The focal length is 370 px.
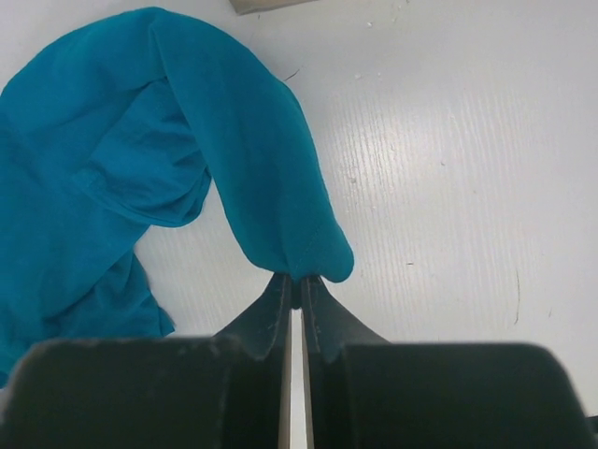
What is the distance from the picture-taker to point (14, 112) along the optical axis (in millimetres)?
249

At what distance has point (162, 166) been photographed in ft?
0.853

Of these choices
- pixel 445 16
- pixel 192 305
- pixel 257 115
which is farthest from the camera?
pixel 192 305

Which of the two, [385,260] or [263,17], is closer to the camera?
[263,17]

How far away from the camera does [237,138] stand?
20.8 centimetres

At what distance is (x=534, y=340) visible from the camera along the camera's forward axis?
1.036 ft

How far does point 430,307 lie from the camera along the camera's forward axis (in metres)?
0.309

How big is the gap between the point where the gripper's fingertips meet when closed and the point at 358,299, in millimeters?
171

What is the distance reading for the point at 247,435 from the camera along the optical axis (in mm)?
42

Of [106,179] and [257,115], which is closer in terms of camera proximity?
[257,115]

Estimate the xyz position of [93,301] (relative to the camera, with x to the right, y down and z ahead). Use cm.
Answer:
(-17.0, 5.7, 29.0)

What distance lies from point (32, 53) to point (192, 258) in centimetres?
19.4

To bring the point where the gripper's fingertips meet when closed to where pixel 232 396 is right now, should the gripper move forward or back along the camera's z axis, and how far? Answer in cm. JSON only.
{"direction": "back", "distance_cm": 11.6}

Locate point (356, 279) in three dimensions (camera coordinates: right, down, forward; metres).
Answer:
(0.044, 0.041, 0.304)

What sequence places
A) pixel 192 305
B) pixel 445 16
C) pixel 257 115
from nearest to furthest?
pixel 257 115 < pixel 445 16 < pixel 192 305

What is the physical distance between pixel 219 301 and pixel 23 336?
15.4 centimetres

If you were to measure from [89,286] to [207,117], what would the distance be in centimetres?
17.6

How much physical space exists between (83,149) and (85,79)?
4.8 cm

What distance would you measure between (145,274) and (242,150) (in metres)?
0.163

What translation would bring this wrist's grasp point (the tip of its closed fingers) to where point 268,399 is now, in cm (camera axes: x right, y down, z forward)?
(-0.4, 0.7, -9.6)

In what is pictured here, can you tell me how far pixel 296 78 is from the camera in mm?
267

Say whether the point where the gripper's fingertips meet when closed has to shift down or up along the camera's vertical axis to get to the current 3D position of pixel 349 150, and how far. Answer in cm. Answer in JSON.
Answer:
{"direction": "up", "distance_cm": 7.9}

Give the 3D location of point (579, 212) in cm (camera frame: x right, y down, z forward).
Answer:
(22.0, -1.4, 28.8)

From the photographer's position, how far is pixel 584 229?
29.2 cm

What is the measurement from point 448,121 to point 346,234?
116 mm

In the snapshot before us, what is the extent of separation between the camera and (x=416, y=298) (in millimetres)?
308

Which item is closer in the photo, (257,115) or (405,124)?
(257,115)
